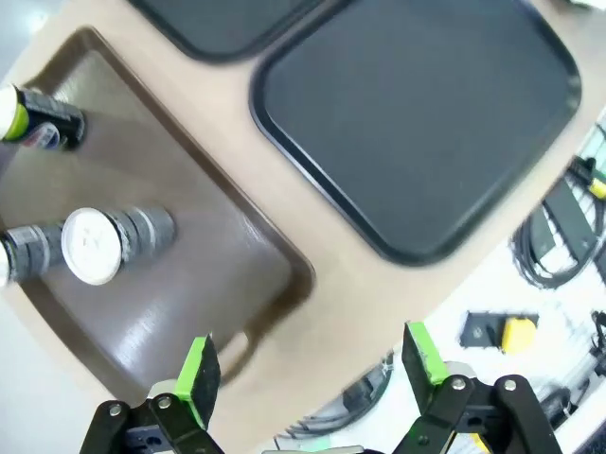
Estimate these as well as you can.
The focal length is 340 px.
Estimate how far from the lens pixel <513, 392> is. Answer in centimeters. roughly 8.3cm
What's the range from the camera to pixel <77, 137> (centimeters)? roughly 28.7cm
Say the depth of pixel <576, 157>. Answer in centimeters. roughly 44.7cm
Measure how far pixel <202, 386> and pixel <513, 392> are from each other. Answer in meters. roughly 0.102m
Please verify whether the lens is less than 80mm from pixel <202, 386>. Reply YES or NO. NO
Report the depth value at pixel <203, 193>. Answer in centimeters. roughly 31.5cm
